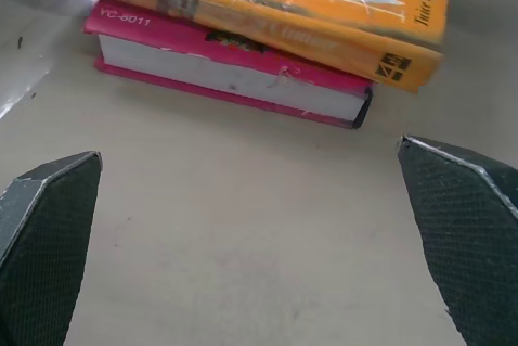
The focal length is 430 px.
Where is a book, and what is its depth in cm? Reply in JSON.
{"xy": [156, 48], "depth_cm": 23.0}
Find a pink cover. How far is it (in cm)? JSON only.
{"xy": [117, 18], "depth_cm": 23.4}
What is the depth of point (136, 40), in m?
0.229
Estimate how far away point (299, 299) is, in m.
0.173
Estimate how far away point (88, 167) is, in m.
0.095
